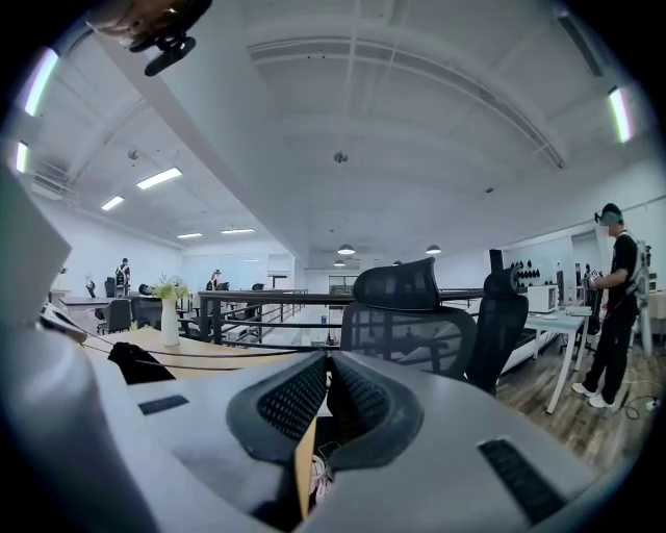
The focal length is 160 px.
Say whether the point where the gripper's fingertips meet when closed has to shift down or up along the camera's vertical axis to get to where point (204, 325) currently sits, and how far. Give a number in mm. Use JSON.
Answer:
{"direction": "down", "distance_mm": 392}

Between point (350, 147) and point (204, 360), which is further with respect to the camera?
point (350, 147)

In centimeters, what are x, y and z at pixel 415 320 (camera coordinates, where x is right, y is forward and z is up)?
(22.8, 39.1, -12.9)

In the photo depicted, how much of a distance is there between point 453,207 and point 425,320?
4912 millimetres

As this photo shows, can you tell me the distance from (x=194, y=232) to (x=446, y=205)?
313.70 inches

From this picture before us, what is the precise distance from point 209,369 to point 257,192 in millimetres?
2040

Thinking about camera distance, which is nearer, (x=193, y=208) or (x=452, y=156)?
(x=452, y=156)

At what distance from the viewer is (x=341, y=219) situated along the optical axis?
463.6cm

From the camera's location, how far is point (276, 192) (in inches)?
96.14

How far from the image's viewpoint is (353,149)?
7.590 feet

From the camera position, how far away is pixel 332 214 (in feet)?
14.480

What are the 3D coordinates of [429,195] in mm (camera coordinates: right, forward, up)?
(2404, 3302, 1932)

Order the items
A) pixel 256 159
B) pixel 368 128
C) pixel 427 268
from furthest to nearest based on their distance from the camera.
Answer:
pixel 368 128 → pixel 256 159 → pixel 427 268

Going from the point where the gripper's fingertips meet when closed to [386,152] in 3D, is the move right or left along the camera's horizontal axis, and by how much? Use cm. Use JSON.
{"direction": "right", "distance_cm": 97.6}

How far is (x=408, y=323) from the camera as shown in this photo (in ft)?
1.344

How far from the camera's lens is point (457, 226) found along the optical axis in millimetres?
4113

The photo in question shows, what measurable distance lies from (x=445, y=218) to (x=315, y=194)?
3967 mm

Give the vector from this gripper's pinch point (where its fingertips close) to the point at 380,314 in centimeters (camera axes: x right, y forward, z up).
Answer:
(17.3, 41.5, -9.2)

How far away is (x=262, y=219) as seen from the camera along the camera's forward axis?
233.4 cm

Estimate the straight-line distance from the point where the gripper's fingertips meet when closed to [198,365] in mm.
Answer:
668

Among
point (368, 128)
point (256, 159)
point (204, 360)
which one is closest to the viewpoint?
point (204, 360)

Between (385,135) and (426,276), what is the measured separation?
282.4 cm

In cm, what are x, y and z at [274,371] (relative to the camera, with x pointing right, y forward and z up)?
(-3.1, 7.4, -5.3)

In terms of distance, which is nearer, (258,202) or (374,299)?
(374,299)

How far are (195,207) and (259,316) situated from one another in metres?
3.751

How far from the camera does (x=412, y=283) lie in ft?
1.418

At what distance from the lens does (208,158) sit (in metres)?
0.967
